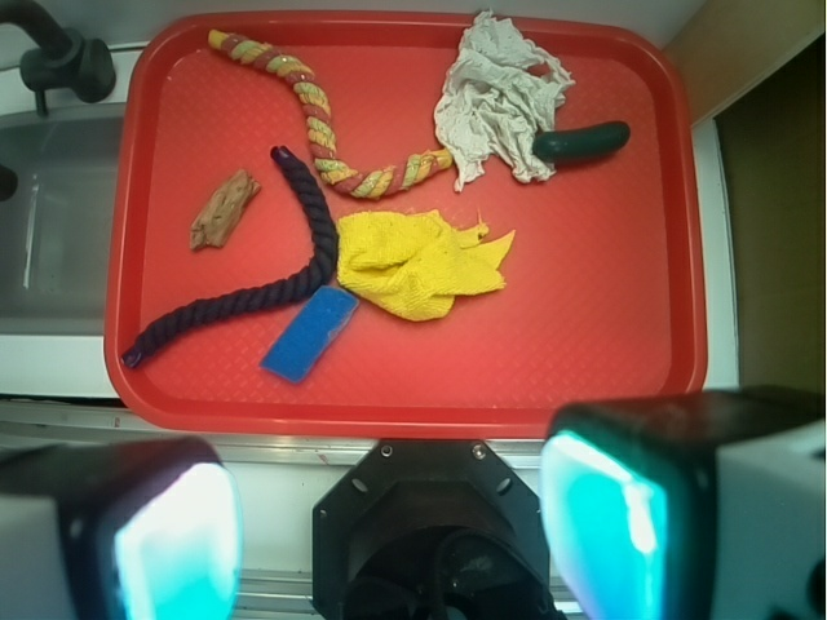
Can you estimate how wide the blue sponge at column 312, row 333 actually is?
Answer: 2.9 cm
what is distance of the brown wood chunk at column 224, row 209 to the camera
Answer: 29.5 cm
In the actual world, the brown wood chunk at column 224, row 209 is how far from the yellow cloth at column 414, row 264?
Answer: 13.8 cm
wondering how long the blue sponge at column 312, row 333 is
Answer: 7.2 cm
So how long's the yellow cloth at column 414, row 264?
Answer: 11.2 cm
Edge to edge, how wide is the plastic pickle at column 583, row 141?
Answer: 2.3 cm
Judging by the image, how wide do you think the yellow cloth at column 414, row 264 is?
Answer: 7.5 cm
